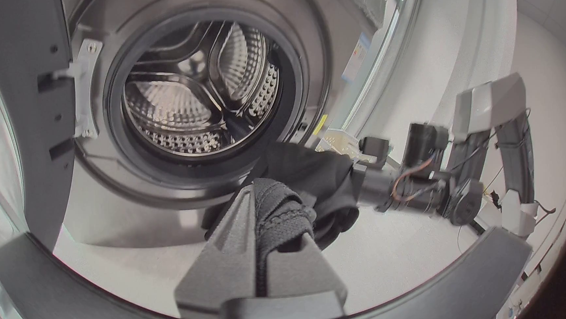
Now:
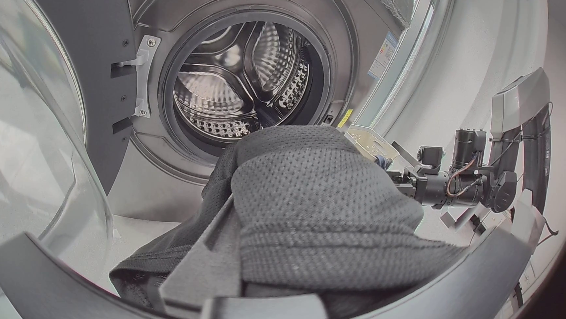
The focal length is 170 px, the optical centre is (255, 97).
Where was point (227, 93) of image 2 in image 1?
[193, 103]
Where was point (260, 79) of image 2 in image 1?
[228, 87]
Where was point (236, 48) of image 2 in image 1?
[200, 54]
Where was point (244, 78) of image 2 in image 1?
[210, 87]
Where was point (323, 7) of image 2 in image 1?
[293, 5]
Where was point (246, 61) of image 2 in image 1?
[211, 68]
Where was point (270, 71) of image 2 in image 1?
[238, 79]
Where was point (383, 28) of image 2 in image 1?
[357, 29]
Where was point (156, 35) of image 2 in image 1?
[97, 39]
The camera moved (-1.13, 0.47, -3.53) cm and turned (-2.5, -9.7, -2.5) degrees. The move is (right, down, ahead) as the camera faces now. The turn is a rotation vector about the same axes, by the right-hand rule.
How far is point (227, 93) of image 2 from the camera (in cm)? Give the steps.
Same point in image 1: (193, 103)
Lens distortion: small
Corrected for the turn = (193, 103) rotated by (2.5, 9.7, 2.5) degrees = (224, 93)
Disparity in x = 224 − 227 = -3 px, too small to triangulate
Depth by eye ≈ 59.9 cm
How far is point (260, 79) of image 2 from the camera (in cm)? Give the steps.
Same point in image 1: (228, 87)
Lens distortion: small
Corrected for the turn = (228, 87) rotated by (2.5, 9.7, 2.5) degrees = (258, 79)
Disparity in x = 258 − 260 = -2 px, too small to triangulate
Depth by eye ≈ 62.3 cm
